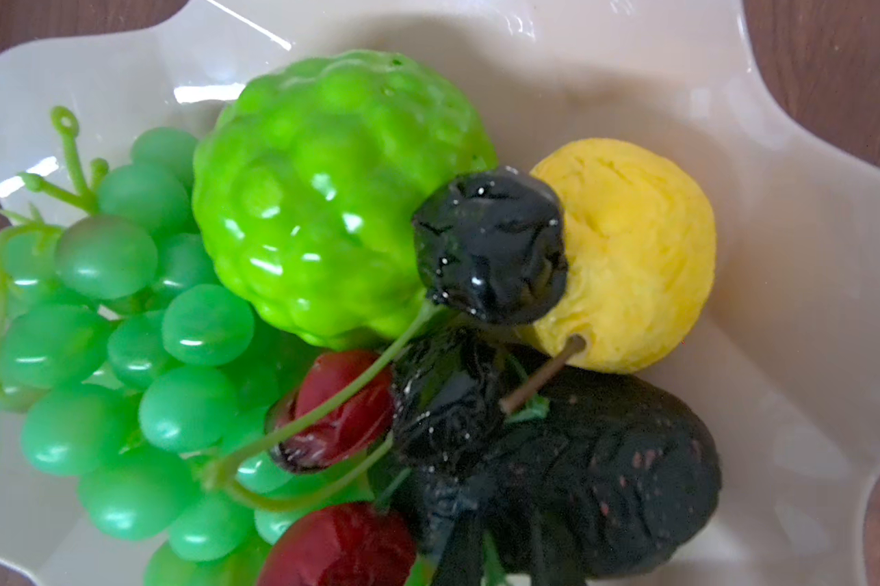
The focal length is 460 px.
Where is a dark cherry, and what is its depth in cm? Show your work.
Location: (489, 245)
Opposite edges: (483, 172), (498, 324)
Size in pixels = √((498 − 483)² + (324 − 172)²) = 153 px
Real size ≈ 2.5 cm
Distance = focal length × real size / size in pixels = 460 × 2.5 / 153 = 7.5 cm
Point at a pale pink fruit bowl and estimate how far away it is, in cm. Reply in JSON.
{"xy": [585, 14], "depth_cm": 11.9}
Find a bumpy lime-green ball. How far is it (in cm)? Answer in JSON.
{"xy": [330, 192], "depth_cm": 9.1}
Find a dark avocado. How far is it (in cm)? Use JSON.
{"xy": [621, 469], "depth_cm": 9.7}
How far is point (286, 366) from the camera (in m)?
0.119
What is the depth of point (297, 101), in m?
0.094
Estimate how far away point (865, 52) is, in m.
0.151
